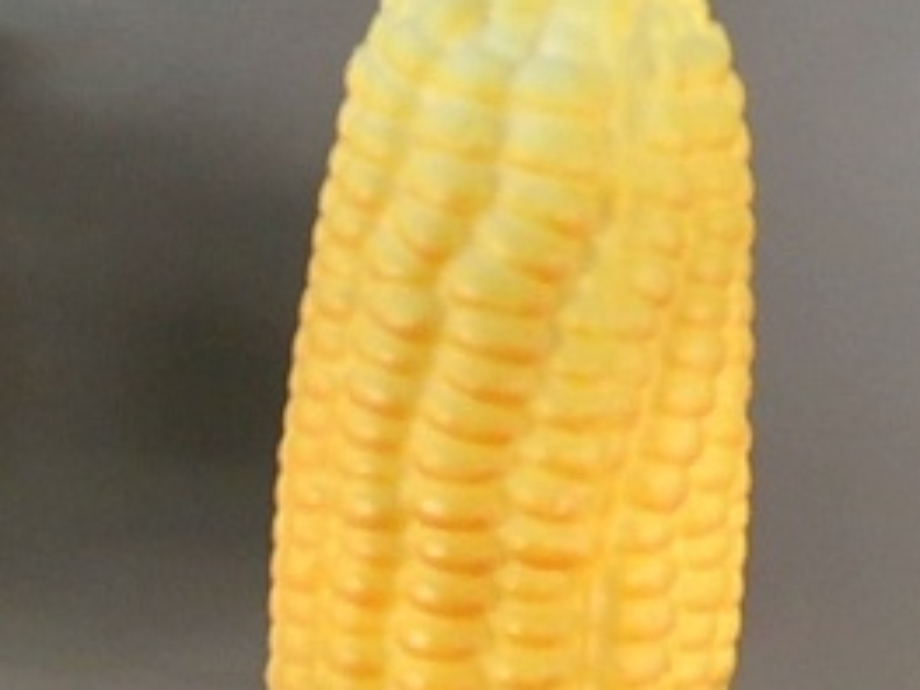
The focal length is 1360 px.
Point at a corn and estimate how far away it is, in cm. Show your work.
Position in the image: (512, 499)
Endpoints: (293, 400), (747, 429)
Apparent span = √((747 - 293)² + (429 - 400)²) = 455 px
Actual span ≈ 4.2 cm
Depth = focal length × actual span / apparent span = 1360 × 4.2 / 455 = 12.6 cm
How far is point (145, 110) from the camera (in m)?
0.407
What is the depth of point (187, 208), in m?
0.419
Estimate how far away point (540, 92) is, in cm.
10.8
